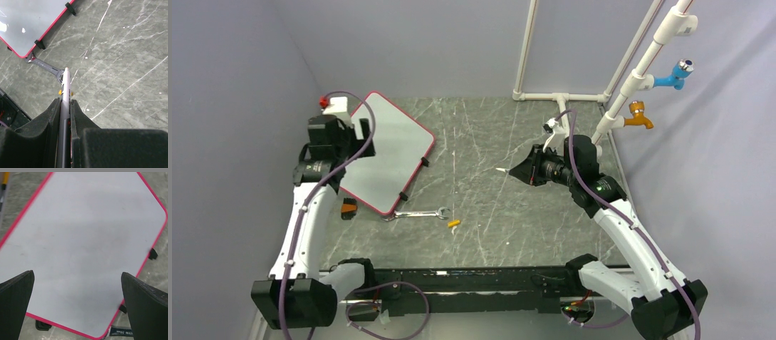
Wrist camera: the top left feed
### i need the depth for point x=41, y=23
473 millimeters

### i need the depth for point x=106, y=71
391 millimeters

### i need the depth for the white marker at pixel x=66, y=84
163 millimeters

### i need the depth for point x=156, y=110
327 millimeters

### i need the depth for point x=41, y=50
516 millimeters

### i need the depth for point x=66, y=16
484 millimeters

